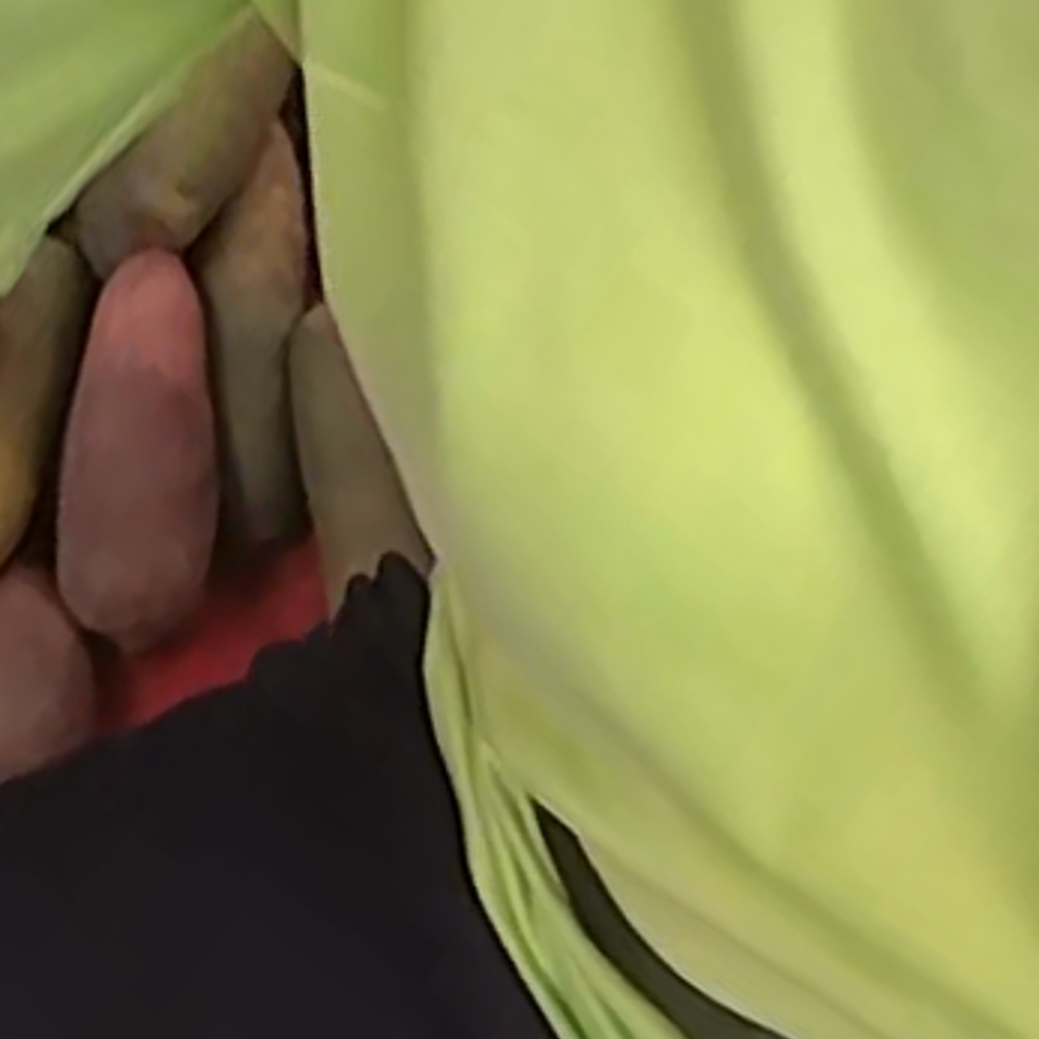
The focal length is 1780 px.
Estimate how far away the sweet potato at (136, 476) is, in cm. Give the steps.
Edges: (138, 255), (136, 653)
Physical span ≈ 19.2 cm
Span in the image = √((138 − 136)² + (653 − 255)²) = 398 px
Distance = focal length × physical span / span in the image = 1780 × 19.2 / 398 = 85.9 cm
